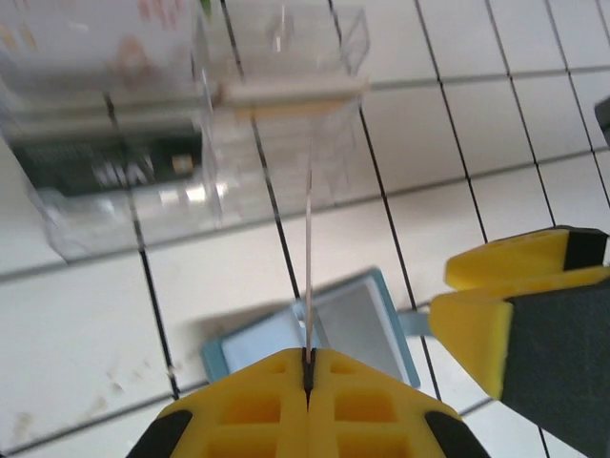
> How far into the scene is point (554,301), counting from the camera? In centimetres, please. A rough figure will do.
approx. 12 centimetres
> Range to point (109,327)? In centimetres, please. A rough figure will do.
approx. 24 centimetres
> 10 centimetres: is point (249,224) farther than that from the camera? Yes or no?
yes
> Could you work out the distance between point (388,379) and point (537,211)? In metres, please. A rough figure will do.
approx. 0.40 metres
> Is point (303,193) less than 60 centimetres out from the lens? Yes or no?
yes
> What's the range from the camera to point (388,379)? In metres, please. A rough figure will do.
approx. 0.07 metres
